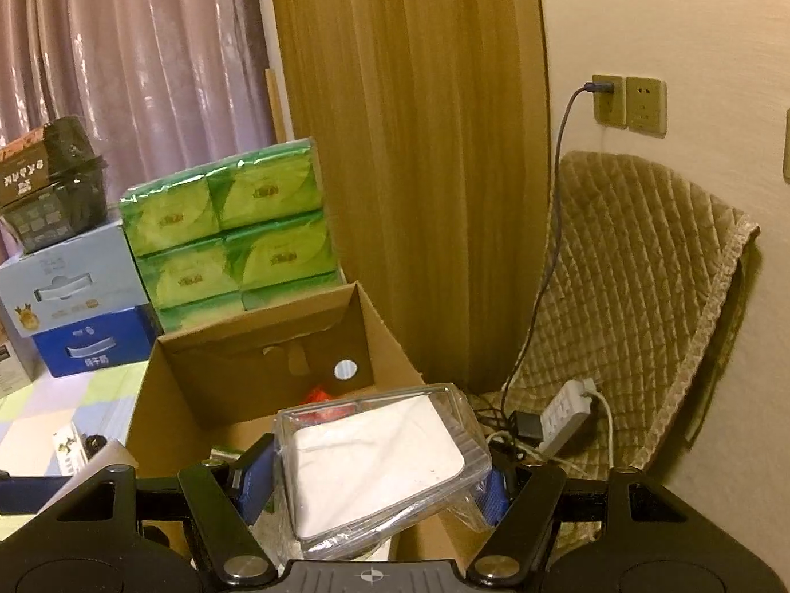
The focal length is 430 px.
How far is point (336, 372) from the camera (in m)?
0.462
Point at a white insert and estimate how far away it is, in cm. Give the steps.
Pixel: (360, 464)
Endpoints: (294, 487), (446, 430)
Apparent span = sqrt((446 - 294)^2 + (487 - 430)^2) = 162 px
Real span ≈ 4.8 cm
Depth = focal length * real span / apparent span = 430 * 4.8 / 162 = 12.7 cm
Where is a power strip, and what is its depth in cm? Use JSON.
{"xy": [564, 415], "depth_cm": 67.2}
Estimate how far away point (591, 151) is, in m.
0.607
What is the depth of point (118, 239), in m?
0.497
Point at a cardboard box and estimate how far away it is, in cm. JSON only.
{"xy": [87, 276], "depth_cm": 51.5}
